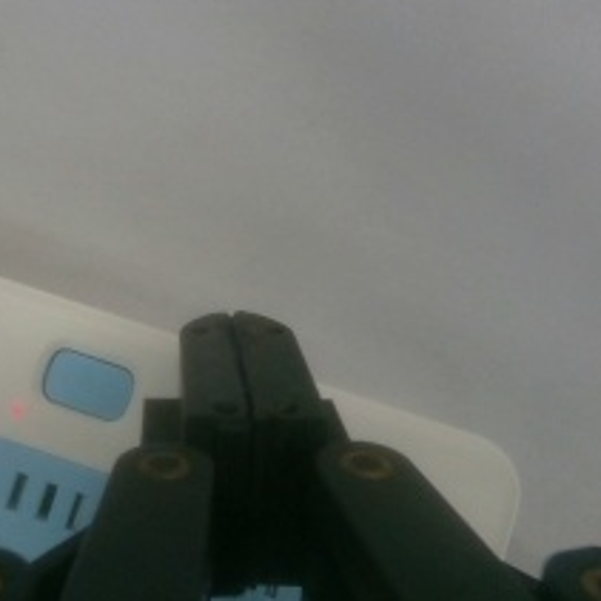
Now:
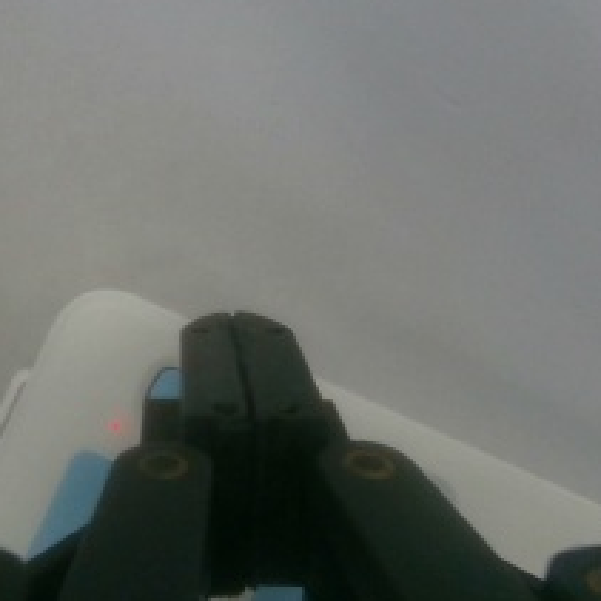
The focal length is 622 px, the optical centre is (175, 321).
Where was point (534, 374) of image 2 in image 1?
[259, 272]
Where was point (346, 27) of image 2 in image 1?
out of view
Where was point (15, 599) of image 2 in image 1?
on the gripper
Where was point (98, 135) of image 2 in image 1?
out of view
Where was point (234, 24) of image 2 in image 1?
out of view
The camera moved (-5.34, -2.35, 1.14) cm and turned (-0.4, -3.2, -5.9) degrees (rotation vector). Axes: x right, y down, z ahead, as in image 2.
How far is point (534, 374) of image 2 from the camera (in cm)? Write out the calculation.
Same point in image 1: (259, 272)
Lens distortion: small
Without the rotation = (259, 272) rotated by (0.4, 3.2, 5.9) degrees = (300, 278)
Parallax in x = 300 - 534 = -234 px
Pixels from centre = 300 - 175 = 125 px
Depth = (focal length * move right - pixels from centre * move ahead) / parallax = (622 * (-5.34) - 125 * 1.14) / (-234) = (-3321.48 - 142.5) / (-234) = -3463.98 / (-234) = 14.8 cm
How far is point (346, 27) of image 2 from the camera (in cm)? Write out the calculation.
Same point in image 1: out of view, so can't triangulate
Depth: about 15.4 cm
